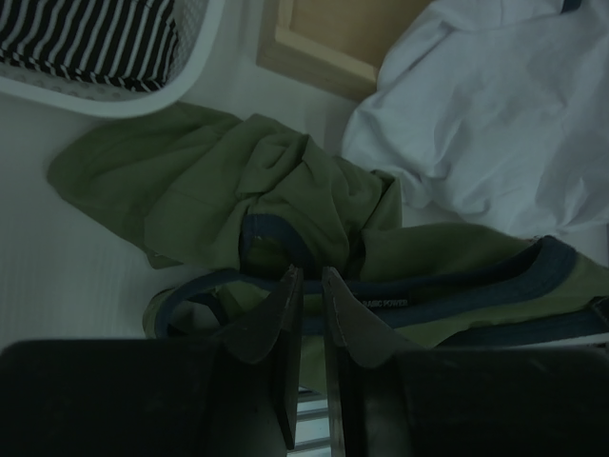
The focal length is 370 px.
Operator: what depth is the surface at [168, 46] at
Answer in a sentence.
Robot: From the viewpoint of this photo, the surface at [168, 46] is 30.6 cm away.
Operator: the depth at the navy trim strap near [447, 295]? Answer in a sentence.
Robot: The range from the camera to the navy trim strap near [447, 295] is 23.1 cm.
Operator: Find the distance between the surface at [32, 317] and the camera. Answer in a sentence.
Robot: The surface at [32, 317] lies at roughly 28.2 cm from the camera.
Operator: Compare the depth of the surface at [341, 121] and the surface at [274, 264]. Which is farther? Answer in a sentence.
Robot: Looking at the surface at [341, 121] and the surface at [274, 264], the one further back is the surface at [341, 121].
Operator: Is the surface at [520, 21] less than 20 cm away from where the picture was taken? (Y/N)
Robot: N
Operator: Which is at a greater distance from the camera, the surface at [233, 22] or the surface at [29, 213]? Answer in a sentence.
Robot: As for the surface at [233, 22] and the surface at [29, 213], the farther away is the surface at [233, 22].
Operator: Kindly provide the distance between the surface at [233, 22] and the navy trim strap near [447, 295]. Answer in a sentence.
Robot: In the real scene, the surface at [233, 22] and the navy trim strap near [447, 295] are separated by 33.2 cm, point to point.
